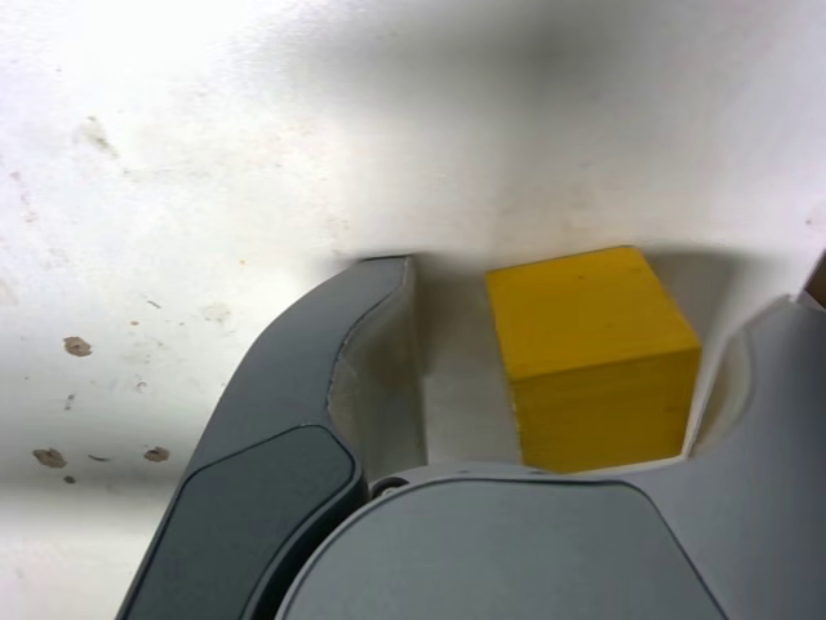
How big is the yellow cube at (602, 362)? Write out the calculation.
Actual span ≈ 5.3 cm
Edge pixels: (582, 255), (622, 464)
Span in the image = √((622 - 582)² + (464 - 255)²) = 213 px
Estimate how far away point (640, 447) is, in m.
0.12
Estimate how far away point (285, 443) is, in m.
0.07
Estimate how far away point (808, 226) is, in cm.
13.1
